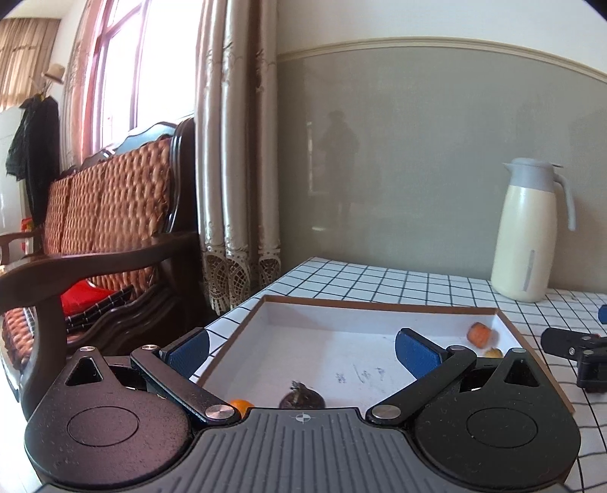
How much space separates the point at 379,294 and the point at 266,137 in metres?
0.439

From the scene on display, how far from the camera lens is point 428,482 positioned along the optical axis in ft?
0.122

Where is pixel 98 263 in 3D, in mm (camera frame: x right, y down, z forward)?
(-409, 3, 458)

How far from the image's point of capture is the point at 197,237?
2.371ft

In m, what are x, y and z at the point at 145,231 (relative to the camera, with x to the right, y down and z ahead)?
(-0.456, -0.087, 0.727)

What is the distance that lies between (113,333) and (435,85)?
3.134ft

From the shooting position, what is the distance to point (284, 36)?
620mm

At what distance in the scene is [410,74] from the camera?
521 millimetres

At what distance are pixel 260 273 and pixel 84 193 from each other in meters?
1.002

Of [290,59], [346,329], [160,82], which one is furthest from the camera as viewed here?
[160,82]

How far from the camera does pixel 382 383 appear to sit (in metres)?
0.272

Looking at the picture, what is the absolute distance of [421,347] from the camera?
0.110 m

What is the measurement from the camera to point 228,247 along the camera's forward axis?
2.162ft

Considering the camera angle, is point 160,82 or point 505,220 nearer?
point 505,220

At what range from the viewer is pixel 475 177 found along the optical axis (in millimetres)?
525

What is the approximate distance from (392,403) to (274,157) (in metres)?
0.659

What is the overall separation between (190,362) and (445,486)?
0.350 feet

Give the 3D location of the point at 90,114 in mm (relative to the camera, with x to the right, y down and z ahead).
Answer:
(-1390, -965, 1269)

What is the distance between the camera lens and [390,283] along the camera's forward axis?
1.800 feet

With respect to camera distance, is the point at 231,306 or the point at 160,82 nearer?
the point at 231,306

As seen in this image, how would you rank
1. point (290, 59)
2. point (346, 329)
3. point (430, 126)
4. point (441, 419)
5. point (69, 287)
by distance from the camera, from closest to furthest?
point (441, 419) < point (346, 329) < point (69, 287) < point (430, 126) < point (290, 59)

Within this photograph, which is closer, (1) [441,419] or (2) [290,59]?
(1) [441,419]

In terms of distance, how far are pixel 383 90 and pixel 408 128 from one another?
113 millimetres
